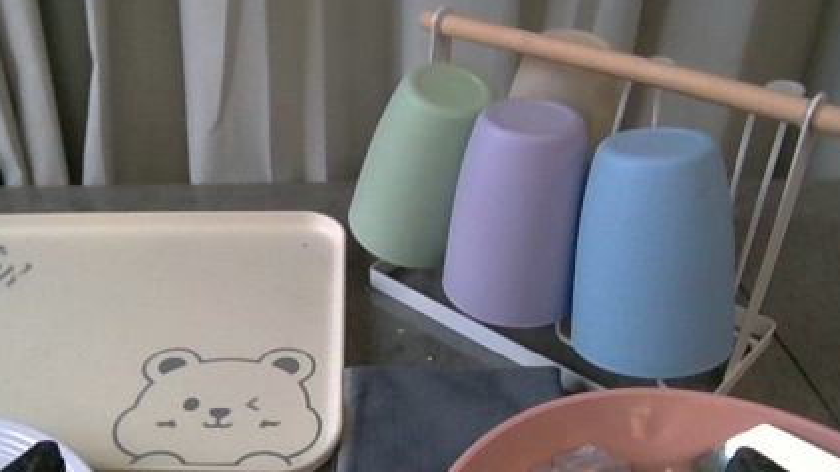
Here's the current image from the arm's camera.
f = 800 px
Q: please estimate depth for the cup rack located at <777, 102>
A: 37.2 cm
Q: my fingertips and the grey cloth located at <415, 419>: how far apart?
A: 32.8 cm
Q: For the cup rack located at <777, 102>, what's the left/right correction for the gripper?
A: right by 20.3 cm
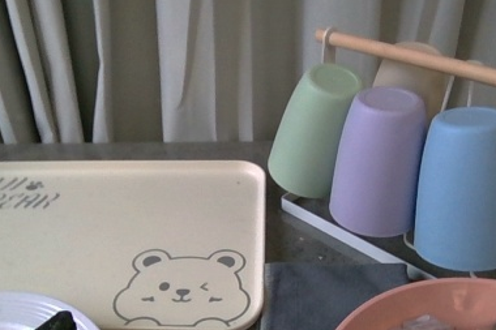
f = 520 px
Q: please estimate depth for the grey cloth located at <311, 296>
A: 42.4 cm
Q: For the grey cloth located at <311, 296>, what's the left/right correction for the gripper?
A: right by 4.1 cm
